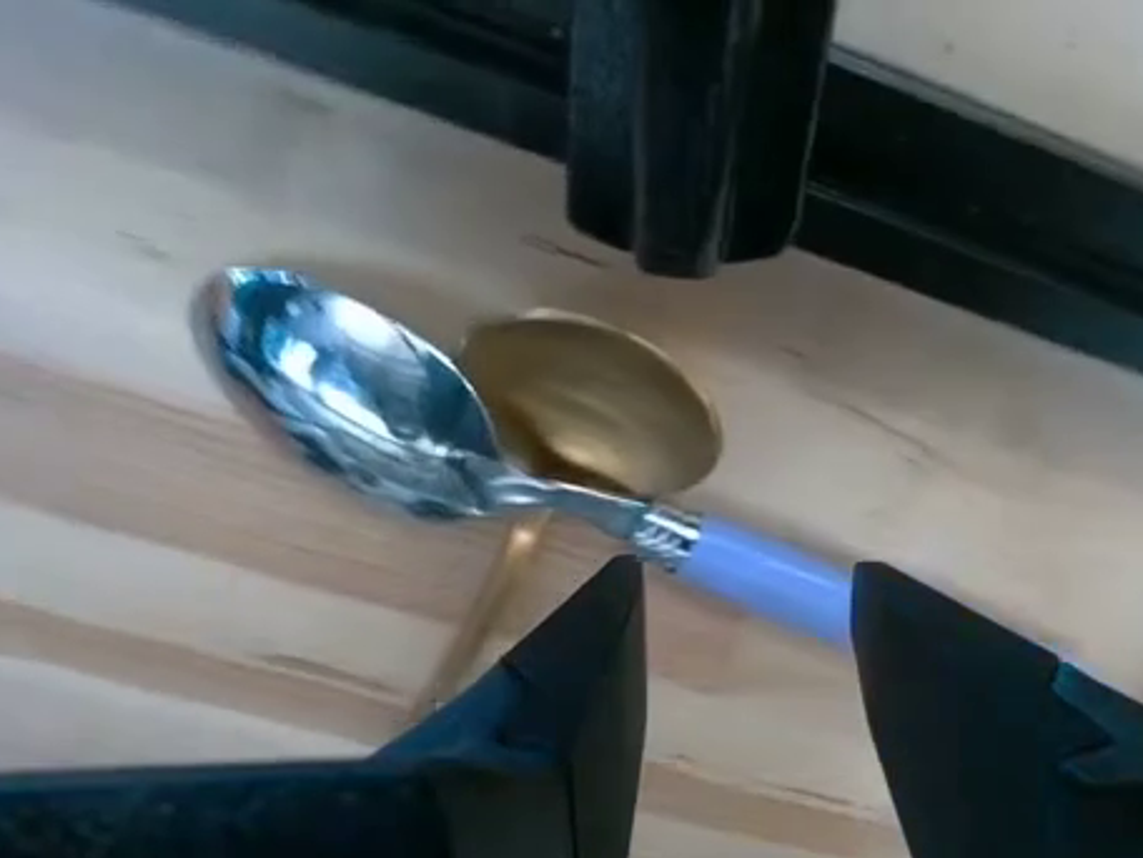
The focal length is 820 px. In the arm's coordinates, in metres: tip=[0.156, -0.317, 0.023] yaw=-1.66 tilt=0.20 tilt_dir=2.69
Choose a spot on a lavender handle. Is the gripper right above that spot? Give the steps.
Lavender handle: pixel (745, 565)
Spot straight below the gripper: (770, 465)
Gap right in the image ≈ -0.004 m
Gap up in the image ≈ -0.016 m
Image right, in the arm's axes = (cos(yaw), sin(yaw)) = (cos(-1.66), sin(-1.66)) = (-0.089, -0.996)
Image up, in the arm's axes = (-sin(yaw), cos(yaw)) = (0.996, -0.089)
Move = gap right × image right + gap up × image up = -0.004 × (-0.089, -0.996) + (-0.016) × (0.996, -0.089) = (-0.016, 0.005) m
Goal = tip + move = (0.156, -0.317) + (-0.016, 0.005) = (0.140, -0.312) m
Length of the move = √((-0.016)² + 0.005²) = 0.017 m
Lined up (within 0.02 m)? 0.017 < 0.02, so yes
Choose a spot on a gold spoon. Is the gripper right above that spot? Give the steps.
Gold spoon: pixel (607, 425)
Spot straight below the gripper: (770, 465)
Gap right in the image ≈ -0.026 m
Gap up in the image ≈ 0.012 m
Image right, in the arm's axes = (cos(yaw), sin(yaw)) = (cos(-1.66), sin(-1.66)) = (-0.089, -0.996)
Image up, in the arm's axes = (-sin(yaw), cos(yaw)) = (0.996, -0.089)
Move = gap right × image right + gap up × image up = -0.026 × (-0.089, -0.996) + 0.012 × (0.996, -0.089) = (0.014, 0.025) m
Goal = tip + move = (0.156, -0.317) + (0.014, 0.025) = (0.170, -0.292) m
Length of the move = √(0.014² + 0.025²) = 0.029 m
Lined up (within 0.02 m)? 0.029 ≥ 0.02, so no
